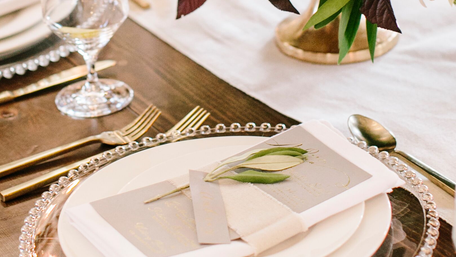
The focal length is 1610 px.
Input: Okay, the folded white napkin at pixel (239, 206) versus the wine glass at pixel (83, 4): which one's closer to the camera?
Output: folded white napkin
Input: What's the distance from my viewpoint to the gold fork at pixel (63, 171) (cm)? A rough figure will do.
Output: 139
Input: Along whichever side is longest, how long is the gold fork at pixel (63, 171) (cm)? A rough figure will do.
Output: 20
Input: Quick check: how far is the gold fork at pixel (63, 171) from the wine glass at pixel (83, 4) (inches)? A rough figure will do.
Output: 7
